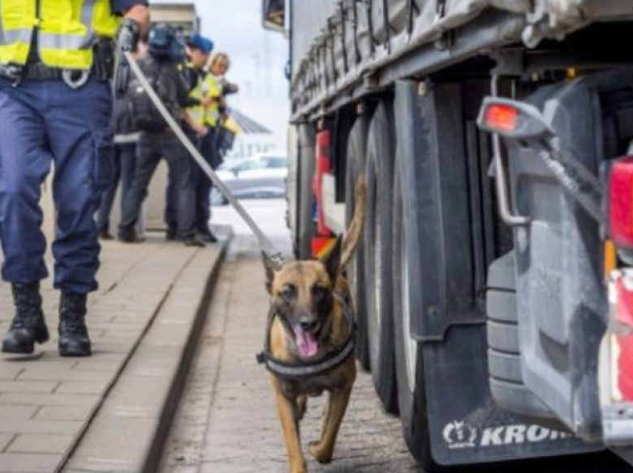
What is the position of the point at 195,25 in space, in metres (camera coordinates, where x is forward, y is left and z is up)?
(31.87, 1.44, 2.51)

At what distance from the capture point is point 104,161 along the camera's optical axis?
1208 centimetres

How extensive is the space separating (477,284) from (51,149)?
12.5 ft

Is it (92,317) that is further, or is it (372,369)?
(92,317)

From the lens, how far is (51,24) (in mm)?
11784

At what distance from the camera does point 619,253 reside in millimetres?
5636

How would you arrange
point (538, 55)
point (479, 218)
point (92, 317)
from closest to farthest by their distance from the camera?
point (538, 55) → point (479, 218) → point (92, 317)

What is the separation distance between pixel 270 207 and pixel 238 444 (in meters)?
36.5

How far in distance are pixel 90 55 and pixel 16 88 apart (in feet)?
1.25

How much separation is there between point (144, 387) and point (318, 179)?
6.05 meters

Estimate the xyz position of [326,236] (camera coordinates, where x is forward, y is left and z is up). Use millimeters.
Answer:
(17629, -64, -3)

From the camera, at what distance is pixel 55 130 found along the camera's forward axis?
11.8 meters

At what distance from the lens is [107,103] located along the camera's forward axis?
12.1m

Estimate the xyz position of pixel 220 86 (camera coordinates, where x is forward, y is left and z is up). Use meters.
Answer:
(27.86, 1.00, 1.56)

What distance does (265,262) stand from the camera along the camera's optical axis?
382 inches

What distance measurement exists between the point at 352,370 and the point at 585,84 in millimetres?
3868

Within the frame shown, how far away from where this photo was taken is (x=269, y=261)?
9693 millimetres

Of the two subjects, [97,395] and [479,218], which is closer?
[479,218]

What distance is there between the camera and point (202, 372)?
45.5 ft

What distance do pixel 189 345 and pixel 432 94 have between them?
5.66 metres

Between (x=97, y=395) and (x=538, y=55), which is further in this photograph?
(x=97, y=395)

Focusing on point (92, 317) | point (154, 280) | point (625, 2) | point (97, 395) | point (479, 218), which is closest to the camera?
point (625, 2)

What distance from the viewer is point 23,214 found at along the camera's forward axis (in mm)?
11639
